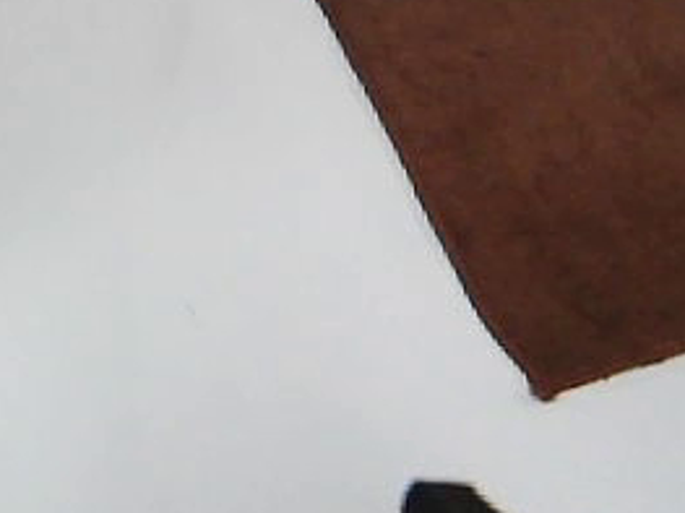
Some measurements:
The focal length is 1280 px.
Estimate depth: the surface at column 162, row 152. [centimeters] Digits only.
49.1
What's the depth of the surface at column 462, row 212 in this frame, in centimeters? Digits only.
46.8
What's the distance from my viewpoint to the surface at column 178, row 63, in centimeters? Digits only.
52.2
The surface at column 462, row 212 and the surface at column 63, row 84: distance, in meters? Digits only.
0.172
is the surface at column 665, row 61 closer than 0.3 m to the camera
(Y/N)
N
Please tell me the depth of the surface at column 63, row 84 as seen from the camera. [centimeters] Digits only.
51.6
